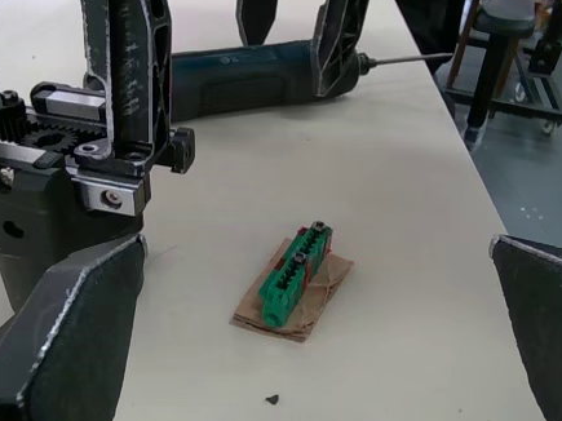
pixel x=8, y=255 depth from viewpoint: 15 centimeters
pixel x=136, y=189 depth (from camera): 14 centimeters
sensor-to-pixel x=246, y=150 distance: 28 centimeters
